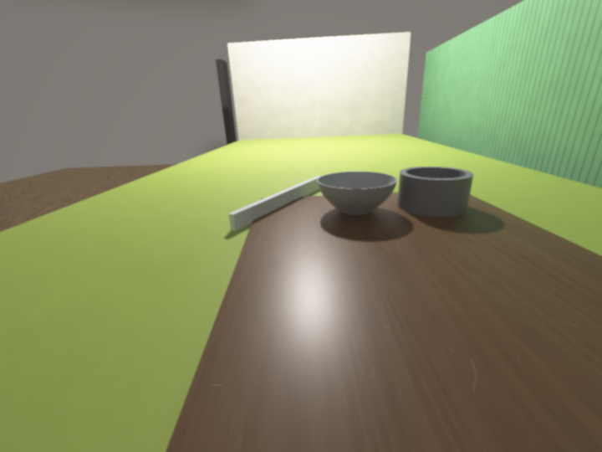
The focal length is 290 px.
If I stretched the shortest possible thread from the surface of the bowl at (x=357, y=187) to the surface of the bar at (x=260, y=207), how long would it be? ~5.9cm.
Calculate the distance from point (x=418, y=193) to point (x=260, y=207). ~21.1cm.
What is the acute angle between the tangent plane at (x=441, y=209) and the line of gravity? ~0 deg.
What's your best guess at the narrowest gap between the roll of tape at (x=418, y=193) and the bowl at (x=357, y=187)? ~1.0cm.
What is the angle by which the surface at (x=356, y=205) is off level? ~51 deg.
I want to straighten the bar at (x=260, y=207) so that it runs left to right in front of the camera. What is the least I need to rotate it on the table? ~59 deg.
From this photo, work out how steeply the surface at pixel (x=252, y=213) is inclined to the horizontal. ~90 deg.
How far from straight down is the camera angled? ~68 deg.
